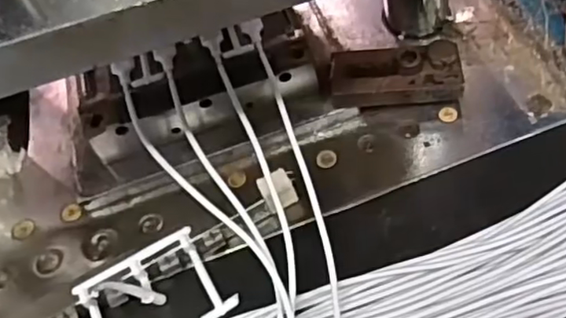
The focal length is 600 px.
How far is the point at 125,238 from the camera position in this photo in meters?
0.408

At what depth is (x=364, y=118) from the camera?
1.363ft

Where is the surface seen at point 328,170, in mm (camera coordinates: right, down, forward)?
(31, 8, 400)

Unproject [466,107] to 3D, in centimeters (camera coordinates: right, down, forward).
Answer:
(12.9, -3.6, 40.4)

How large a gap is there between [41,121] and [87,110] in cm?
8.5

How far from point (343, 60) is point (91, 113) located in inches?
6.46

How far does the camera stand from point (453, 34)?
0.443 metres

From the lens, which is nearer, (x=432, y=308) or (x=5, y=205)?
(x=432, y=308)

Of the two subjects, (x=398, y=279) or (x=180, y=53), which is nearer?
(x=398, y=279)

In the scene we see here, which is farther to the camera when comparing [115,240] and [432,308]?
[115,240]

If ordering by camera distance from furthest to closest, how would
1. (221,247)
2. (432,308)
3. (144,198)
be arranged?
(144,198) > (221,247) > (432,308)

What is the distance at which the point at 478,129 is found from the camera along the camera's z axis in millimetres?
392

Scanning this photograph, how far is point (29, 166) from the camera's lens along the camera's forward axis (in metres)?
0.447

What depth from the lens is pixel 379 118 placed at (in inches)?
16.23

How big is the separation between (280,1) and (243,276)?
0.597 feet

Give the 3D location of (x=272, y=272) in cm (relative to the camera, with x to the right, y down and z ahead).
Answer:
(-0.4, 6.1, 33.5)

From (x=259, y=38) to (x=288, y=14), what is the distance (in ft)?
0.091

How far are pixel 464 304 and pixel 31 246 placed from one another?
10.75 inches

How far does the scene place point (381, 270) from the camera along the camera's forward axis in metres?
0.343

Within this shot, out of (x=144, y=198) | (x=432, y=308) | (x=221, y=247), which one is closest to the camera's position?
(x=432, y=308)

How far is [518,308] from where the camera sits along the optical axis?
1.008 feet

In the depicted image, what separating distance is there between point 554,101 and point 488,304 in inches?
6.41

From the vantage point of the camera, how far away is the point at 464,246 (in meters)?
0.339
